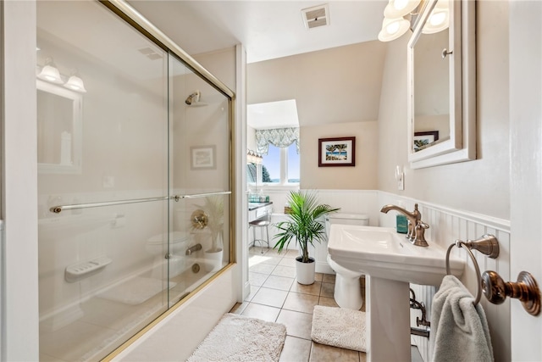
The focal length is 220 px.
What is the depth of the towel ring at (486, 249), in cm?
67.1
